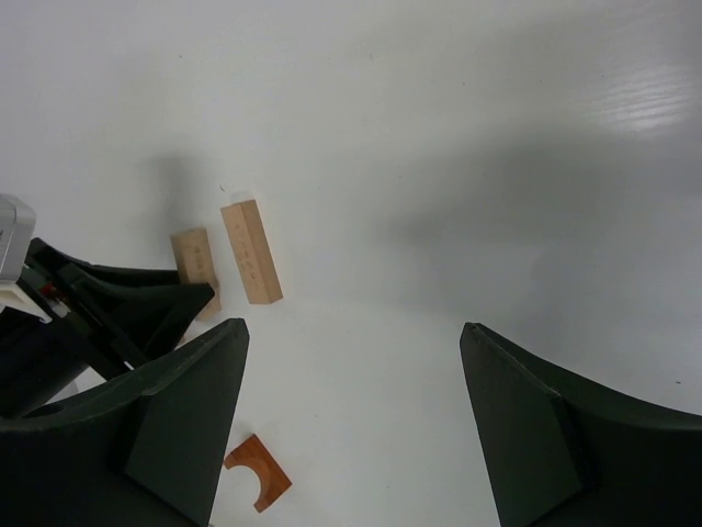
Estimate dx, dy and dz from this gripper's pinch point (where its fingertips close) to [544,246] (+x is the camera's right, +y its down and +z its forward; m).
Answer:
(0.086, -0.032, 0.045)

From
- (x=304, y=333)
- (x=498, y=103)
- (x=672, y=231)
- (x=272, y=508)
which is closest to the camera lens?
(x=672, y=231)

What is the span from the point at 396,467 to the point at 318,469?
94mm

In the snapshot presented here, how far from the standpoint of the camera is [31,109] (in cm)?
49.8

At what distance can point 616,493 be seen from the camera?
6.1cm

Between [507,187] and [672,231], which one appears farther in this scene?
[507,187]

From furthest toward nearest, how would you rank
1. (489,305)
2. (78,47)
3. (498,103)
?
(78,47) → (489,305) → (498,103)

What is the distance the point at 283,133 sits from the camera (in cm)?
26.8

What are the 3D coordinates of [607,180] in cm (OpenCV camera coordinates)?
(9.9, -3.5, 17.0)

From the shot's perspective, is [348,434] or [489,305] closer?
[489,305]

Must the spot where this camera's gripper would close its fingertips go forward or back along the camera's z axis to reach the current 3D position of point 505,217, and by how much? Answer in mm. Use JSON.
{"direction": "forward", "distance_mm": 52}

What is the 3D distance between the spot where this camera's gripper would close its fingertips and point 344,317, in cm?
13.9

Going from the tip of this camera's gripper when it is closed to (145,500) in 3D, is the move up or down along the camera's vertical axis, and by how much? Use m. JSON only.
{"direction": "down", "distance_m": 0.021}

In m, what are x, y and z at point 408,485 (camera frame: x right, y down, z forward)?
(0.035, 0.154, 0.304)

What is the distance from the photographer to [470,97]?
0.192m

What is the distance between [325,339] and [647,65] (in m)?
0.236

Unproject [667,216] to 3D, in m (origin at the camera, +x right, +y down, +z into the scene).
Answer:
(0.117, -0.020, 0.162)

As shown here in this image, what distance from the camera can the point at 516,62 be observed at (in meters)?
0.176

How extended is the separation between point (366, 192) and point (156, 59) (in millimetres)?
211

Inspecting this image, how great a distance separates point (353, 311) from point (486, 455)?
0.166m

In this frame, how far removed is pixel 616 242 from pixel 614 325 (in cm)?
3.8

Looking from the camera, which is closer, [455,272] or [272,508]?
[455,272]

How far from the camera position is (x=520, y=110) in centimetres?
18.1

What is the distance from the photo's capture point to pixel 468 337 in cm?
14.0

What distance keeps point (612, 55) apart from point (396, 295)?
6.05 inches

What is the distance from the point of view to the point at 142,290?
30.4 centimetres

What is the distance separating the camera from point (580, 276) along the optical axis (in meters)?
0.188
